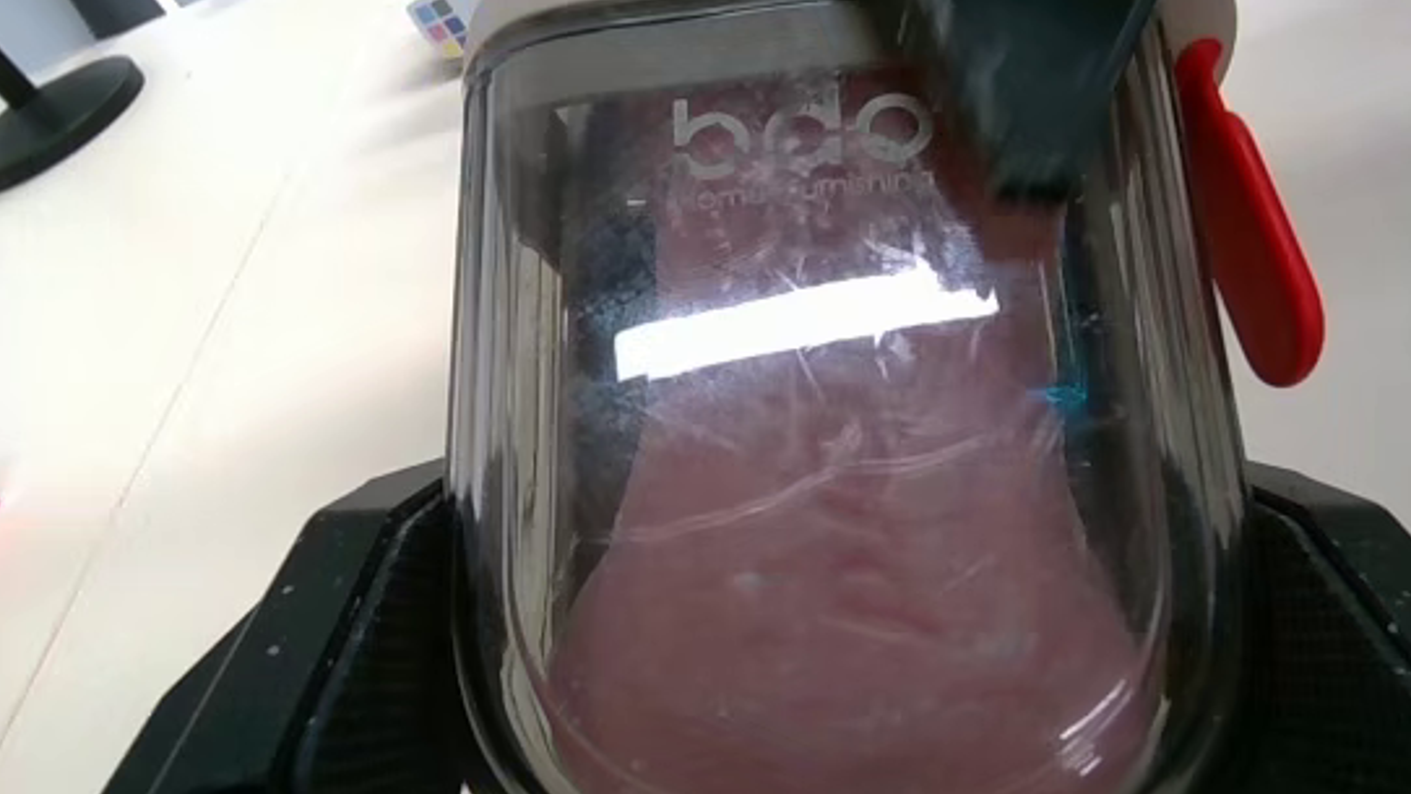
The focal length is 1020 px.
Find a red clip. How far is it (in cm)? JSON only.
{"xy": [1258, 261], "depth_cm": 8.7}
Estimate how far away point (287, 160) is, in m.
0.388
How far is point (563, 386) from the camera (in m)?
0.083
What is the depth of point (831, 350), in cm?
8.2
